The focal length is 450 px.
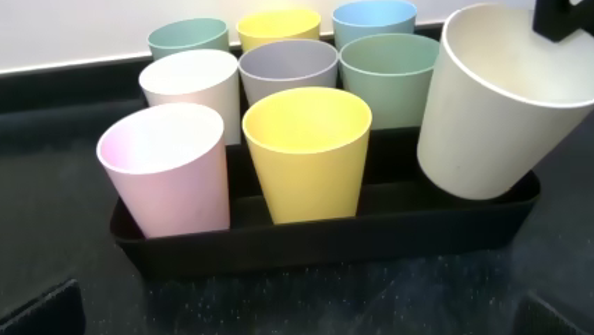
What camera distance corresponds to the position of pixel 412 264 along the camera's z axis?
0.285 meters

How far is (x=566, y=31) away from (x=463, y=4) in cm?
27.9

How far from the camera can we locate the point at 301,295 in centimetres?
27.0

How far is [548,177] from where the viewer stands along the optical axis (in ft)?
1.120

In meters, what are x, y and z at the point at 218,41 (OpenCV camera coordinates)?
(-0.071, -0.114, 0.405)

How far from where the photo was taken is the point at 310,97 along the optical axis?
0.293m

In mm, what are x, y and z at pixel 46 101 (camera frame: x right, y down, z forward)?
(-280, -74, 489)

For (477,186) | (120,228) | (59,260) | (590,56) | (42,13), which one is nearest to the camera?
(590,56)

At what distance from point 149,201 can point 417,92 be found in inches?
7.81

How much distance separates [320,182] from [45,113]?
38.5 cm

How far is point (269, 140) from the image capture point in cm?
29.2

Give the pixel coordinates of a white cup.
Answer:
(506, 94)

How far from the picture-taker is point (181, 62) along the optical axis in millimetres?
371

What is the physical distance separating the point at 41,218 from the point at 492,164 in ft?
1.071

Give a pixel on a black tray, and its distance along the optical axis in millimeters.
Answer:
[325,240], 272 millimeters

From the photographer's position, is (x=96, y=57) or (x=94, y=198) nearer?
(x=94, y=198)

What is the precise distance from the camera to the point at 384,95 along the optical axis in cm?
32.8

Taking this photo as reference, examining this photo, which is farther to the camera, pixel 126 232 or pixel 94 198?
pixel 94 198

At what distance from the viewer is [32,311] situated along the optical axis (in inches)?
3.04
